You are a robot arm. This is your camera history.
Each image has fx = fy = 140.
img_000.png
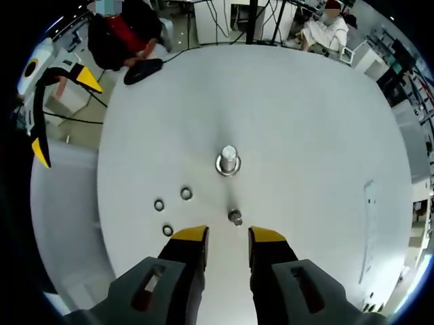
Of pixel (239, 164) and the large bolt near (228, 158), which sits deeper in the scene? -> pixel (239, 164)
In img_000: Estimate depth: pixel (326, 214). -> 198 millimetres
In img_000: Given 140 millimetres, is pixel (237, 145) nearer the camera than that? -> no
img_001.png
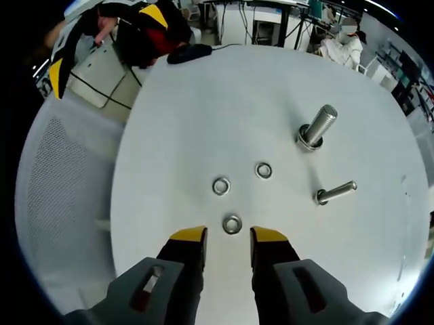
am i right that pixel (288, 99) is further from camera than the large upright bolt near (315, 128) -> yes
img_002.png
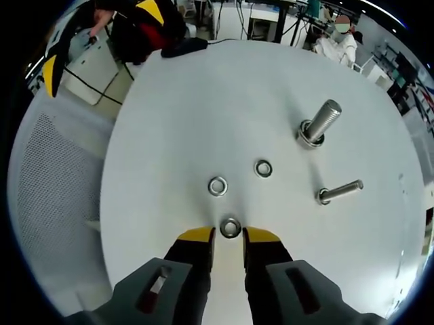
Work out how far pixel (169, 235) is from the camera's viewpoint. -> 122 millimetres
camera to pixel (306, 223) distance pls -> 124 millimetres
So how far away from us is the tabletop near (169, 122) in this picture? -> 169 millimetres
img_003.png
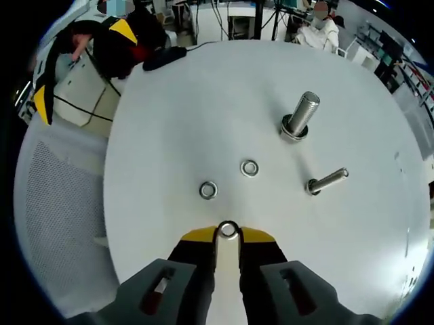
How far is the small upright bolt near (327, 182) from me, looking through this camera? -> 108 millimetres
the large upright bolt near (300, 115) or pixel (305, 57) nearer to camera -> the large upright bolt near (300, 115)
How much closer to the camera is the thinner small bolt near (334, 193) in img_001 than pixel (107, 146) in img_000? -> 123 millimetres
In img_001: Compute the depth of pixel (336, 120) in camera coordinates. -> 182 millimetres
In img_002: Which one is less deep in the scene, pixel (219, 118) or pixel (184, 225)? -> pixel (184, 225)
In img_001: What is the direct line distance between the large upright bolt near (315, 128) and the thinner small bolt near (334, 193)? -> 70 millimetres
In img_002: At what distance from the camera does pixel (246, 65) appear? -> 218 millimetres
